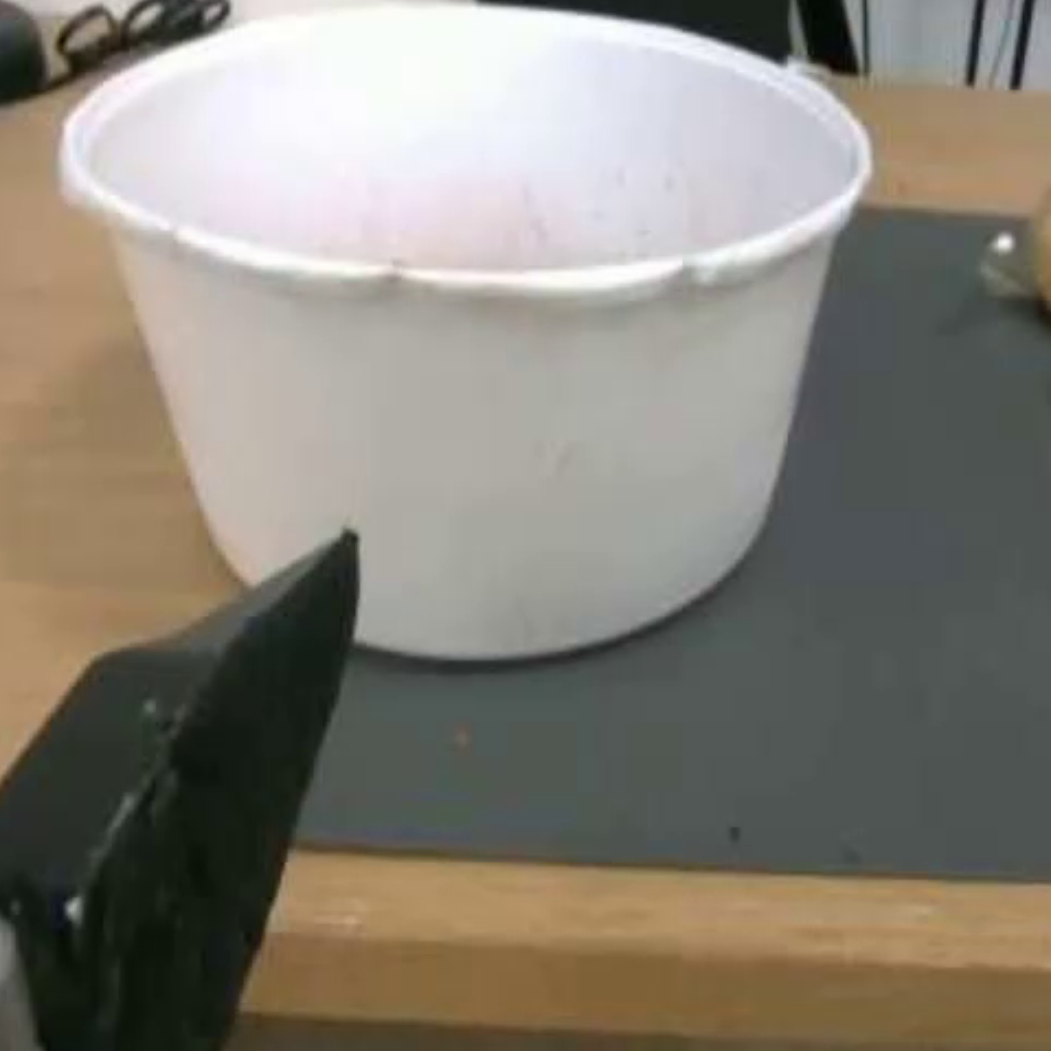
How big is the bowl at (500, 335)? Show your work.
Real span ≈ 18.2 cm
Endpoints: (132, 305), (806, 361)
Span in the image = √((806 − 132)² + (361 − 305)²) = 676 px
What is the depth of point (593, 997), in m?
0.26
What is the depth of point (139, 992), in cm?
8.4
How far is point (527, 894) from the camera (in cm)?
26.0
